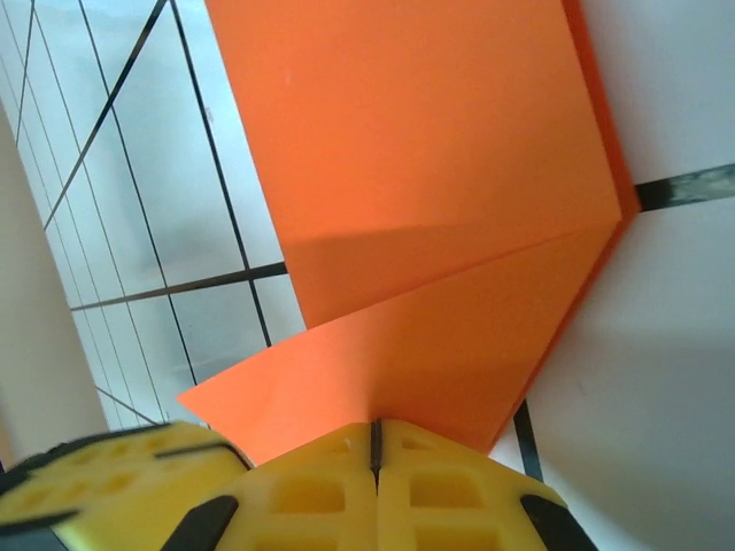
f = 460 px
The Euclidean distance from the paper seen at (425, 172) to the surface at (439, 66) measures 19 mm.
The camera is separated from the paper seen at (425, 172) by 87 mm.
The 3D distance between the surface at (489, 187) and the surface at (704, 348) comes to 40 mm.
